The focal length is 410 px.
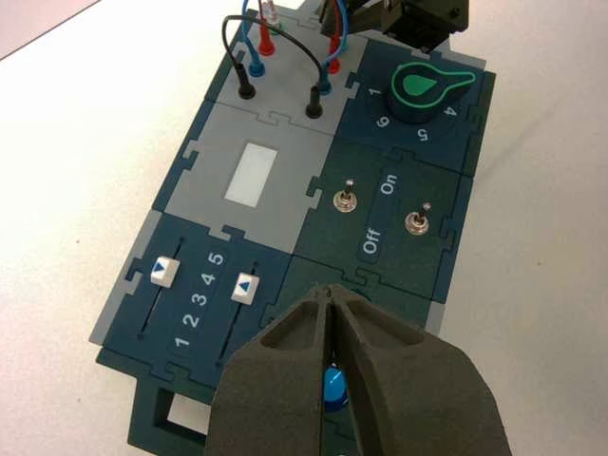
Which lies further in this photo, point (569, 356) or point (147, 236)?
point (569, 356)

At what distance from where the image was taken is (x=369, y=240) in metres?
0.293

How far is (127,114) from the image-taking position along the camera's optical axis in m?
0.426

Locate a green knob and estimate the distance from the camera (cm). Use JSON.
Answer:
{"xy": [421, 90], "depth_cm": 30.7}

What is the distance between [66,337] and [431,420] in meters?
0.371

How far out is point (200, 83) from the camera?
438 millimetres

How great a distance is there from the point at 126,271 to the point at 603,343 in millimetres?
397

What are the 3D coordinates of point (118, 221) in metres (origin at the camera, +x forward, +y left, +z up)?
(0.389, 0.177, 0.006)

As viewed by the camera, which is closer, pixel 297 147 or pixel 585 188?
pixel 297 147

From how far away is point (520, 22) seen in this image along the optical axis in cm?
46.5

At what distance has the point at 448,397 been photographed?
71 mm

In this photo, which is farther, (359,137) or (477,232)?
(477,232)

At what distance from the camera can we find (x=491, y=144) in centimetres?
41.6

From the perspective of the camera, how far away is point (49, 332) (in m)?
0.357

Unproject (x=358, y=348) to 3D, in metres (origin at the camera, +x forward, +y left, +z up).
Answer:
(0.094, -0.012, -0.028)

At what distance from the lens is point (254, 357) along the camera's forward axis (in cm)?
8.3

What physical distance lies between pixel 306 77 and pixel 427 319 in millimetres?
210

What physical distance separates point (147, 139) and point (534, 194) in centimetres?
38.7
